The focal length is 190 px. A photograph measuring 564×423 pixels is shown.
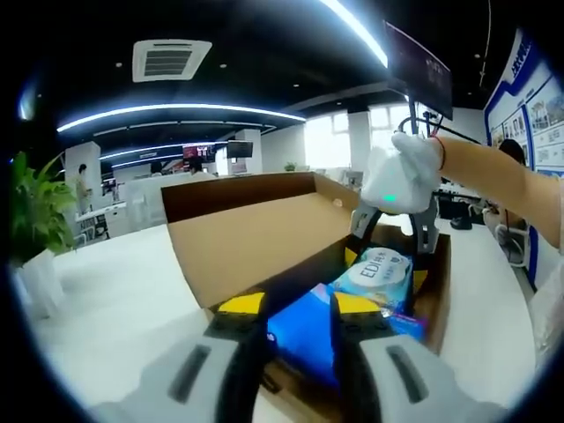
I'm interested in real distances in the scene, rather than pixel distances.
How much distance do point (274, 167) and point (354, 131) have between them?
2.865 m

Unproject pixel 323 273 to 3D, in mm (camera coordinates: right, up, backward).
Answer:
(38, -78, -232)

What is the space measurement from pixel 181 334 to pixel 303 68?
3.429m

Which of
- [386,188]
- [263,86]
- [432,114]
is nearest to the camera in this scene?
[386,188]

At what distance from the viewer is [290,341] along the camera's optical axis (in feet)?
0.422

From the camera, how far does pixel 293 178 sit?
0.348m

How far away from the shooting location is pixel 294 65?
2.289m

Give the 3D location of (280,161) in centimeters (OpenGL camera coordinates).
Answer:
(-46.1, 168.3, -579.8)

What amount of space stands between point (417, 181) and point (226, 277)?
0.625 ft

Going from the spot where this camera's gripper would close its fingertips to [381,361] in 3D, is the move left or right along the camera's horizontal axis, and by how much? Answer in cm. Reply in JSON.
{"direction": "right", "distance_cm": 3.1}

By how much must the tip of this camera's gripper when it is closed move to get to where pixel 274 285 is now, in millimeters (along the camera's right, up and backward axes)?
(-18, -20, -49)

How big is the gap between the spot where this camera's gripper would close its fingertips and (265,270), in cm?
5.7

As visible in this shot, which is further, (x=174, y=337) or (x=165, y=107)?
(x=165, y=107)

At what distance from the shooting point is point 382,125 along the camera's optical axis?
12.662ft

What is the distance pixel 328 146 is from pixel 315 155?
1.503 ft

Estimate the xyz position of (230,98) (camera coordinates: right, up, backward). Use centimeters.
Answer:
(-134.3, 240.6, -314.3)

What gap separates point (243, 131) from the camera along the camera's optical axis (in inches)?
213.30

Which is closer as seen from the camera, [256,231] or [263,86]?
[256,231]

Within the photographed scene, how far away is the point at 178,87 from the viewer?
2.078 m

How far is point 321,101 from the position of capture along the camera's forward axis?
3.852 m

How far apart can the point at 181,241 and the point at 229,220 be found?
0.074m

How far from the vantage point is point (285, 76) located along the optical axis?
262.4cm

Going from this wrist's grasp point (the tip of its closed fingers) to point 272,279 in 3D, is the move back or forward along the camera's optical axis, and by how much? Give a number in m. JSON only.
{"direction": "forward", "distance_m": 0.047}

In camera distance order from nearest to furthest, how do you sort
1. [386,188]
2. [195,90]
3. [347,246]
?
[386,188] → [347,246] → [195,90]

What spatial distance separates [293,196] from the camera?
35.5 cm

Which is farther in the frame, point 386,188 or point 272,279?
point 272,279

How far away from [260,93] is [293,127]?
7.260ft
